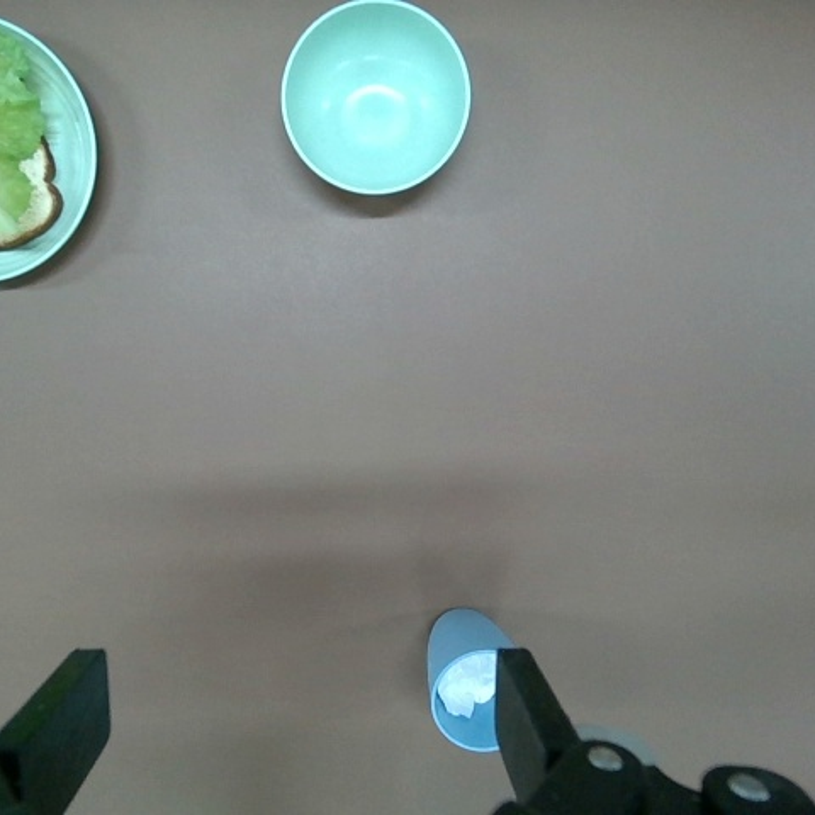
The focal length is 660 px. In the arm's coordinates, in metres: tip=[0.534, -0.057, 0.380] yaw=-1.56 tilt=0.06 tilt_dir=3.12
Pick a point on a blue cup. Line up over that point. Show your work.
Blue cup: pixel (462, 635)
Going straight down, the gripper lands at: (333, 422)
Offset right in the image ~ 0.098 m
Offset up in the image ~ -0.161 m
Image right, in the arm's axes = (cos(yaw), sin(yaw)) = (cos(-1.56), sin(-1.56)) = (0.011, -1.000)
Image up, in the arm's axes = (-sin(yaw), cos(yaw)) = (1.000, 0.011)
Move = offset right * image right + offset up * image up = 0.098 * (0.011, -1.000) + (-0.161) * (1.000, 0.011) = (-0.160, -0.100) m
Target = tip + move = (0.534, -0.057) + (-0.160, -0.100) = (0.374, -0.157) m
Length of the move = sqrt((-0.160)**2 + (-0.100)**2) = 0.189 m
Lined up already (within 0.02 m)? 0.189 >= 0.02, so no
